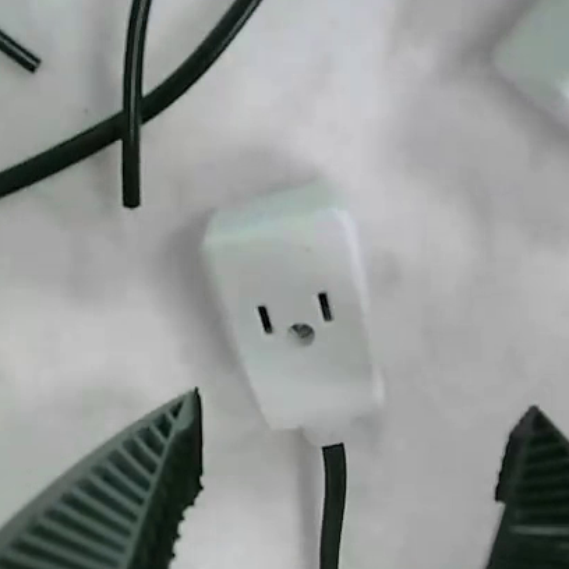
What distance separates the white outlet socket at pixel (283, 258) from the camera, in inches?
4.8 inches from the camera.
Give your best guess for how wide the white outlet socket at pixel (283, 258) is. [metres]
Roughly 0.029 metres.
